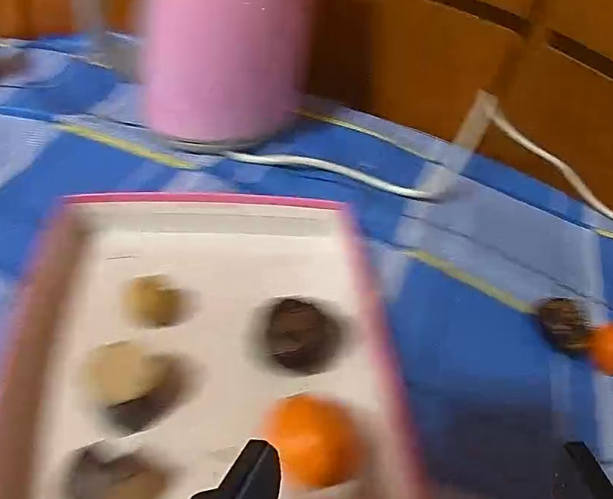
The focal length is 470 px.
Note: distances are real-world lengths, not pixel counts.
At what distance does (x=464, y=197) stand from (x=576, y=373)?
19.2 centimetres

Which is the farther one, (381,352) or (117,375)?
(381,352)

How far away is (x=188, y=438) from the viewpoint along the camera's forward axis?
0.200 metres

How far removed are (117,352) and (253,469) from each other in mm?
129

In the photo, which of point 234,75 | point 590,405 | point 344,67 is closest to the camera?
point 590,405

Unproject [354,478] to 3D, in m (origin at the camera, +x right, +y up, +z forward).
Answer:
(0.019, -0.104, 0.194)

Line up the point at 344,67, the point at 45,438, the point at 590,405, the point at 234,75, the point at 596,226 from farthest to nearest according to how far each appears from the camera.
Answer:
1. the point at 344,67
2. the point at 596,226
3. the point at 234,75
4. the point at 590,405
5. the point at 45,438

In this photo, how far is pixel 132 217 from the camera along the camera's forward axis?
0.295 m

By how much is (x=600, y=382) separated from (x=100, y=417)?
12.51 inches

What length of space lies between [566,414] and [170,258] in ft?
0.888

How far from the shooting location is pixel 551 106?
0.436 meters

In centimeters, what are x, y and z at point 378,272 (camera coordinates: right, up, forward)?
(4.8, -1.6, 30.7)

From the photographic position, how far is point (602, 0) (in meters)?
0.348

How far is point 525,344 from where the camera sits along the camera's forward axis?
28.4cm

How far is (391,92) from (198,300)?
0.346m

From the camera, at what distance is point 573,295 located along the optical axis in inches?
13.11

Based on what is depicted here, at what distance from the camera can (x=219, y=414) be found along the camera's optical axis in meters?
0.212

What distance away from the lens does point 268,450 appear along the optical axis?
0.343ft

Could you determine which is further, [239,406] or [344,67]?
[344,67]

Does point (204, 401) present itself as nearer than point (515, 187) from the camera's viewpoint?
Yes

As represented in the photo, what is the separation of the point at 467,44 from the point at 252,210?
306mm

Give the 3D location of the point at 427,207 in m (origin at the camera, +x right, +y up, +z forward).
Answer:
(0.100, 0.036, 0.379)

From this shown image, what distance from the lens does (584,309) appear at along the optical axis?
32.3cm
